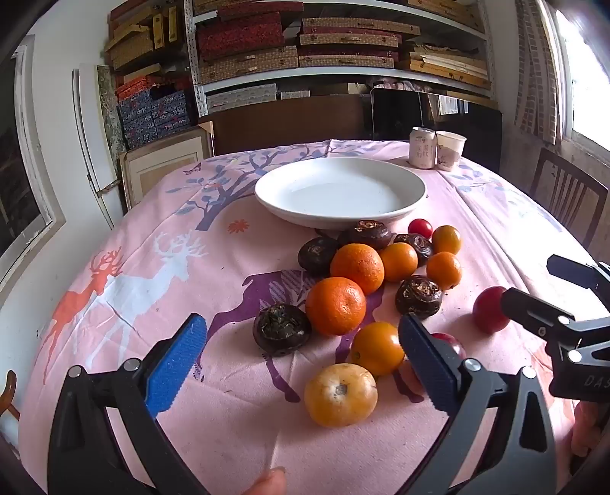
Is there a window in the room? Yes, there is.
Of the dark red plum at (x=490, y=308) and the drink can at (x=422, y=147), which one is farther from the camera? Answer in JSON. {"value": "drink can"}
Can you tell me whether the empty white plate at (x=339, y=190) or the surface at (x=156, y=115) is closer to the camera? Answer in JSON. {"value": "empty white plate at (x=339, y=190)"}
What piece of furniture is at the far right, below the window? A dark wooden chair
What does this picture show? A robot gripper reaches toward assorted fruit and an empty white plate on a table with a pink deer-patterned cloth, with shelves of boxes behind.
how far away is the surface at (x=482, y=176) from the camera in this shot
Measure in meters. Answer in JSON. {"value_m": 0.394}
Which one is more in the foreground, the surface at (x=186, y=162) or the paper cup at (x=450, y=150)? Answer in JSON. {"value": "paper cup at (x=450, y=150)"}
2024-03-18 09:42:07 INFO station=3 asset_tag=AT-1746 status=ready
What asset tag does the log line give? AT-1746
